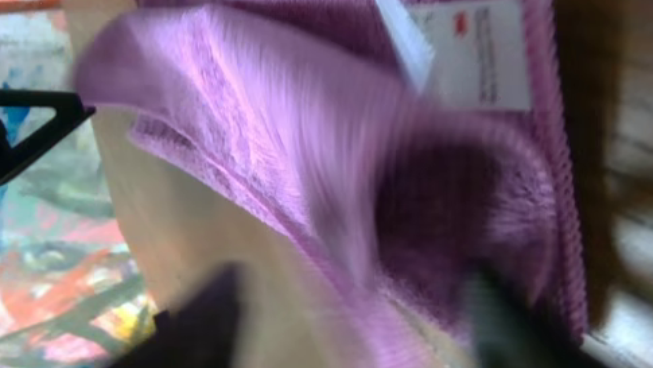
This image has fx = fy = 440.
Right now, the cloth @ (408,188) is 3 centimeters from the gripper tips.
